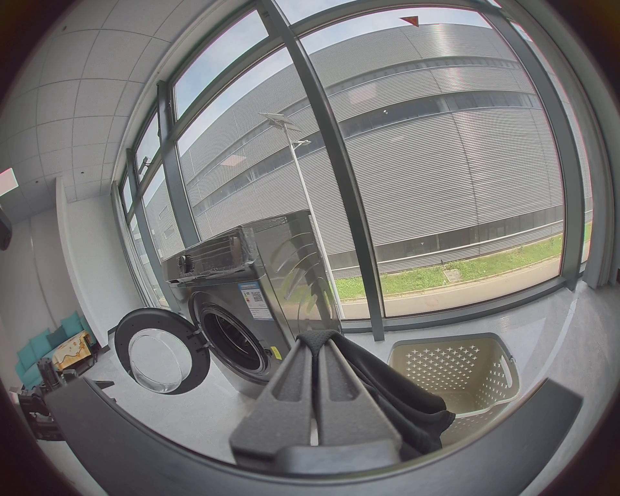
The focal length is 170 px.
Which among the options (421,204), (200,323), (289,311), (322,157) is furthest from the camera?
(322,157)

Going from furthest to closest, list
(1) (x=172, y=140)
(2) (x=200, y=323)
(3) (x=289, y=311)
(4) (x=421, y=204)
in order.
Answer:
(1) (x=172, y=140)
(4) (x=421, y=204)
(2) (x=200, y=323)
(3) (x=289, y=311)

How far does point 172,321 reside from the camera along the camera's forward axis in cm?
54.6

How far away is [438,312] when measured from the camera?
0.841m

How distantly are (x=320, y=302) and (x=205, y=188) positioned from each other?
4.471ft

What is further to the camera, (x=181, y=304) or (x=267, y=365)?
(x=181, y=304)

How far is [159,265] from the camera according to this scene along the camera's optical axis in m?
2.104

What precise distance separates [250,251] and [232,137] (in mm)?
1149

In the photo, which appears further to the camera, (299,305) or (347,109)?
(347,109)

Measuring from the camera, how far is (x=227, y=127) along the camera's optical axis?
1031 mm

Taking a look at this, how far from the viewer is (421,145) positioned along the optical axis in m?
0.621

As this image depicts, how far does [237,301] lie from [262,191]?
0.815 m

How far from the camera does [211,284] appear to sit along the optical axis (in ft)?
1.461

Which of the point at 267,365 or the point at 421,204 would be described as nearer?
the point at 267,365

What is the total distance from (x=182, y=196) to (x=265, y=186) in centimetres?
103.1

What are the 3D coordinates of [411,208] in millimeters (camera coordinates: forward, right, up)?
(732, 497, 187)

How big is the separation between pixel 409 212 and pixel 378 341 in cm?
76.6

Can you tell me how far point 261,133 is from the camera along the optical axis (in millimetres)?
939

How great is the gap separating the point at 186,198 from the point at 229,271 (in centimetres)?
155.0

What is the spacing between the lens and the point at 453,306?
0.795m

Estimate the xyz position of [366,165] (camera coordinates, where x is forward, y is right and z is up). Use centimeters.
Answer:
(74.5, 27.8, 39.9)

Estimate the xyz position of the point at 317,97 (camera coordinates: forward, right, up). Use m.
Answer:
(0.637, 0.037, 0.718)

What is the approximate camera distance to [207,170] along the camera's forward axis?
4.010 feet
